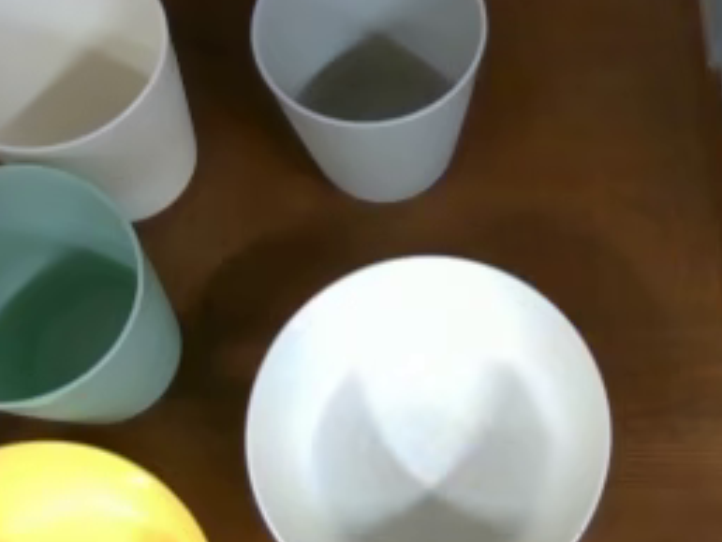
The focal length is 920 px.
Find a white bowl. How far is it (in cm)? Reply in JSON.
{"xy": [425, 405], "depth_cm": 34.8}
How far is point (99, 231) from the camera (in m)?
0.306
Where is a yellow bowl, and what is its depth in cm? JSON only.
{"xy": [46, 520], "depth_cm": 32.4}
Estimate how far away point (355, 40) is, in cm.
35.7
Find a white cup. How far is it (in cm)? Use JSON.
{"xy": [51, 68], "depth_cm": 34.1}
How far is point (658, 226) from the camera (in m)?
0.376
